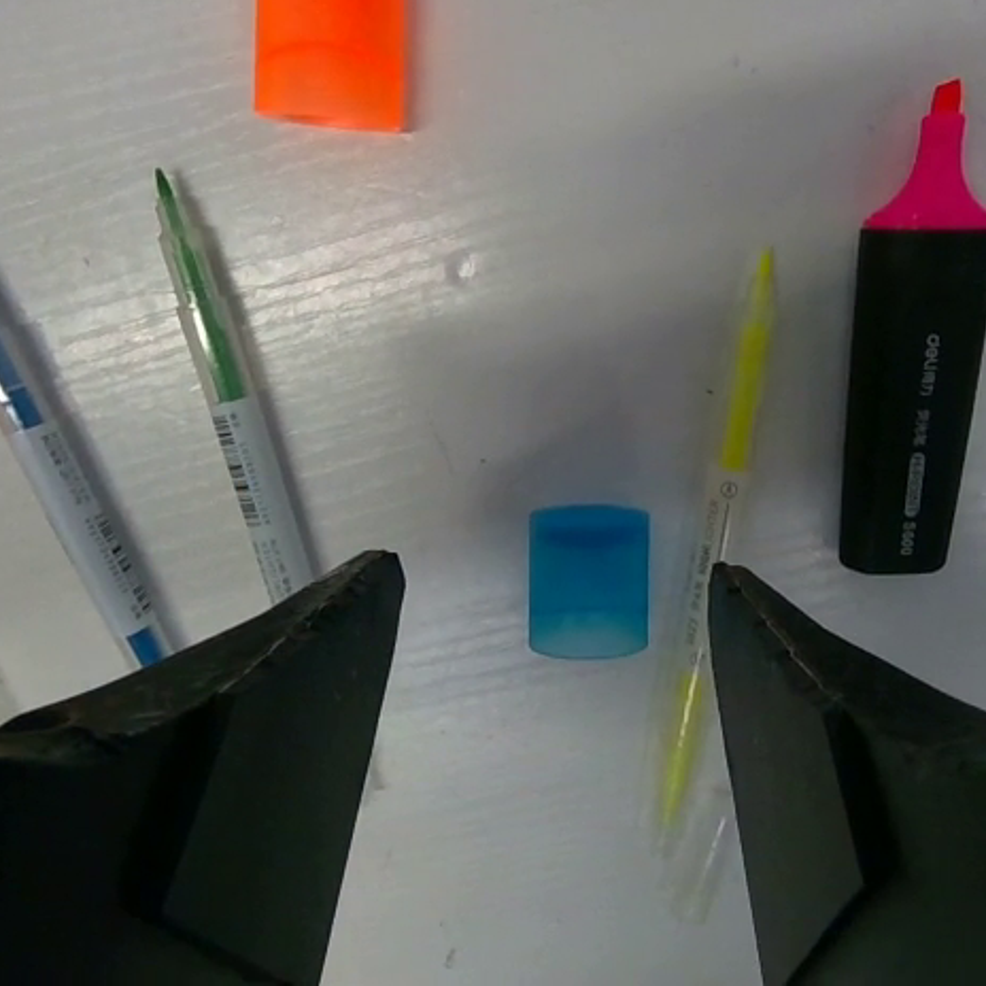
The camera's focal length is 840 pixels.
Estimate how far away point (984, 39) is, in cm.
16.3
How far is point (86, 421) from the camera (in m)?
0.176
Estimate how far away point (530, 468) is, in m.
0.182
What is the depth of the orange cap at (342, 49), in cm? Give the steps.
Actual size ~ 2.8 cm
Edges: (256, 49), (413, 49)
Size in the image = 413 - 256 = 157 px
Depth = focal length * actual size / size in the image = 840 * 2.8 / 157 = 15.0 cm
